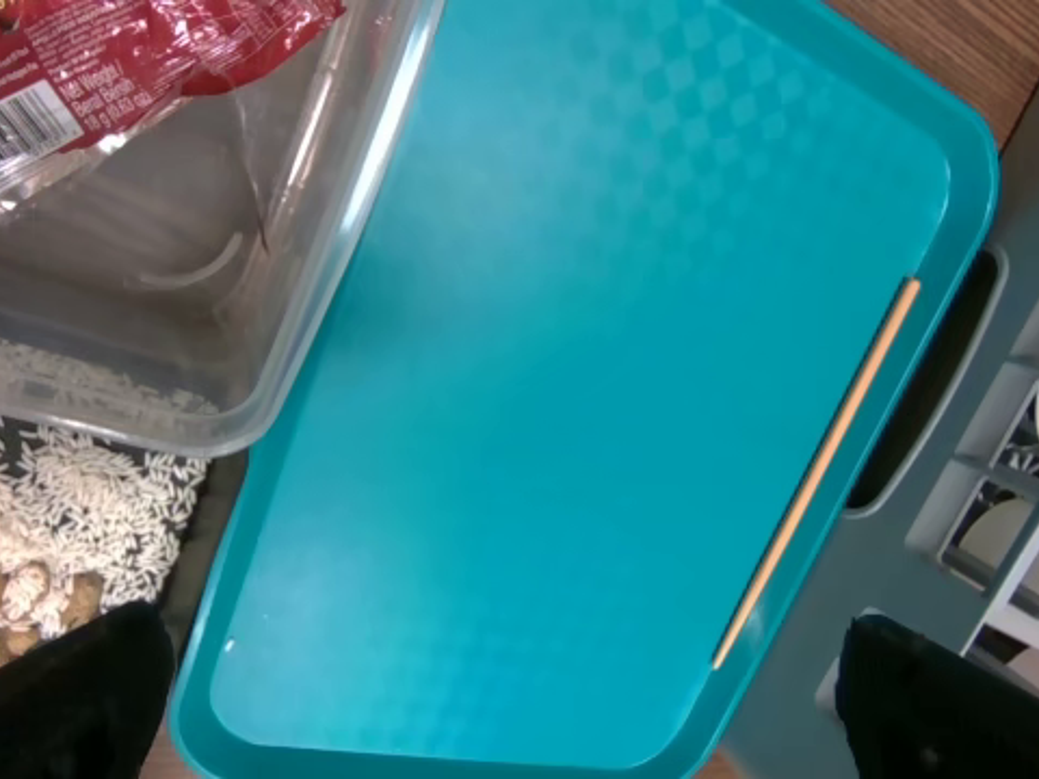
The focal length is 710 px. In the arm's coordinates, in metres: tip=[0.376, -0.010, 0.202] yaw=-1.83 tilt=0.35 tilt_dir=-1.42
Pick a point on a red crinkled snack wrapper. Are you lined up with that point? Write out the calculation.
Red crinkled snack wrapper: pixel (1, 78)
Where the gripper would land: (338, 321)
Gap right in the picture ~ -0.092 m
Gap up in the picture ~ 0.083 m
Picture right, in the arm's axes = (cos(yaw), sin(yaw)) = (cos(-1.83), sin(-1.83)) = (-0.256, -0.967)
Picture up, in the arm's axes = (-sin(yaw), cos(yaw)) = (0.967, -0.256)
Move = gap right * picture right + gap up * picture up = -0.092 * (-0.256, -0.967) + 0.083 * (0.967, -0.256) = (0.104, 0.068) m
Goal = tip + move = (0.376, -0.010) + (0.104, 0.068) = (0.480, 0.058) m
Length of the move = sqrt(0.104**2 + 0.068**2) = 0.124 m
Lined up (within 0.02 m)? 0.124 >= 0.02, so no
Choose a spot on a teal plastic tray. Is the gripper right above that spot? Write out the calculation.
Teal plastic tray: pixel (685, 176)
Where the gripper would land: (338, 321)
Gap right in the picture ~ 0.153 m
Gap up in the picture ~ 0.056 m
Picture right, in the arm's axes = (cos(yaw), sin(yaw)) = (cos(-1.83), sin(-1.83)) = (-0.256, -0.967)
Picture up, in the arm's axes = (-sin(yaw), cos(yaw)) = (0.967, -0.256)
Move = gap right * picture right + gap up * picture up = 0.153 * (-0.256, -0.967) + 0.056 * (0.967, -0.256) = (0.015, -0.162) m
Goal = tip + move = (0.376, -0.010) + (0.015, -0.162) = (0.391, -0.172) m
Length of the move = sqrt(0.015**2 + (-0.162)**2) = 0.163 m
Lined up (within 0.02 m)? 0.163 >= 0.02, so no
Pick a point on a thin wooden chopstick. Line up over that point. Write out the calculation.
Thin wooden chopstick: pixel (910, 288)
Where the gripper would land: (338, 321)
Gap right in the picture ~ 0.290 m
Gap up in the picture ~ 0.001 m
Picture right, in the arm's axes = (cos(yaw), sin(yaw)) = (cos(-1.83), sin(-1.83)) = (-0.256, -0.967)
Picture up, in the arm's axes = (-sin(yaw), cos(yaw)) = (0.967, -0.256)
Move = gap right * picture right + gap up * picture up = 0.290 * (-0.256, -0.967) + 0.001 * (0.967, -0.256) = (-0.073, -0.281) m
Goal = tip + move = (0.376, -0.010) + (-0.073, -0.281) = (0.303, -0.291) m
Length of the move = sqrt((-0.073)**2 + (-0.281)**2) = 0.290 m
Lined up to begin with (within 0.02 m)? 0.290 >= 0.02, so no
